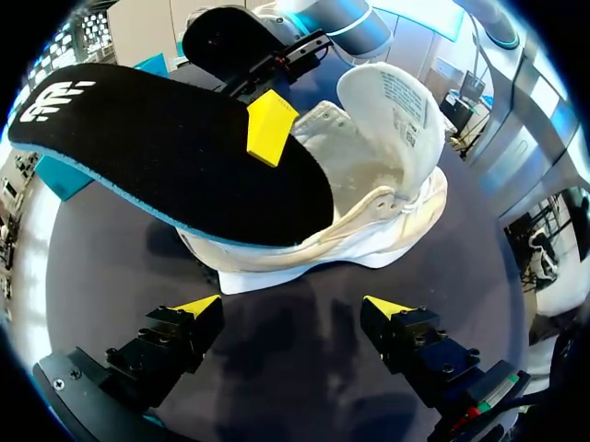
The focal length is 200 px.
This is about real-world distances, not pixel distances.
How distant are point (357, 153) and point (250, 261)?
0.114 metres

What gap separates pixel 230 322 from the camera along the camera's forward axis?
0.159 meters

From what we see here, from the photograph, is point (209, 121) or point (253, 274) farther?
point (253, 274)

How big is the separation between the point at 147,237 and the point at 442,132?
0.935 ft

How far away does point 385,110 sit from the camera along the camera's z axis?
0.311 ft

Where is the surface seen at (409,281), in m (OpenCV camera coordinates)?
(0.129, 0.062, 0.183)

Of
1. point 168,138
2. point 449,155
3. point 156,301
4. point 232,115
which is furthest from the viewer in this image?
point 449,155

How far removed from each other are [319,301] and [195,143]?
0.162 m

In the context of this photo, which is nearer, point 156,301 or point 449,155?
point 156,301

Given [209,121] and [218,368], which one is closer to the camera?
[209,121]

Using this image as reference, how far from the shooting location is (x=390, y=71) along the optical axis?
0.065 meters

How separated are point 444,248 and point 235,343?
0.273 m

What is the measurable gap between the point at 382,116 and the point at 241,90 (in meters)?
0.110

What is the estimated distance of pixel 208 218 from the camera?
2.65 inches

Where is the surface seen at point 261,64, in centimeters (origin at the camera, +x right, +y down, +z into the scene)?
(-2.4, -12.2, 10.9)

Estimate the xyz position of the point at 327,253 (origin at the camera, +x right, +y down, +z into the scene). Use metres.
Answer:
(0.021, 0.017, 0.116)

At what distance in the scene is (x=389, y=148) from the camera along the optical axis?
11.7 centimetres

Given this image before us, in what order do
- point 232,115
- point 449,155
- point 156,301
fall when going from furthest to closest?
point 449,155 → point 156,301 → point 232,115

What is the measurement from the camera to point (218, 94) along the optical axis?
0.084 meters

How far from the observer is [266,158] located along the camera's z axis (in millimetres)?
96

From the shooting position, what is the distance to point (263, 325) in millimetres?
160

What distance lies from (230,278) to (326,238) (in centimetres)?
9.3

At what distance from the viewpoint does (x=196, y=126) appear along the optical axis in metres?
0.071
